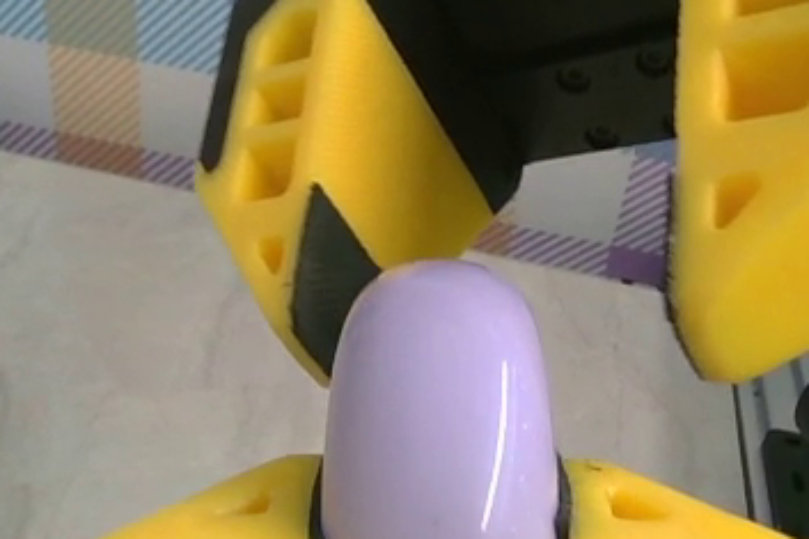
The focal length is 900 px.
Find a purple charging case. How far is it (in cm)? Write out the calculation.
Location: (427, 430)
Edges: (321, 491), (558, 491)
Size in the image = 558 - 321 = 237 px
True size: about 1.9 cm
Depth = focal length * true size / size in the image = 900 * 1.9 / 237 = 7.2 cm
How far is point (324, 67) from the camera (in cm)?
13.4
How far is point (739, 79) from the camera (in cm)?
10.1
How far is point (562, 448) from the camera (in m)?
0.55
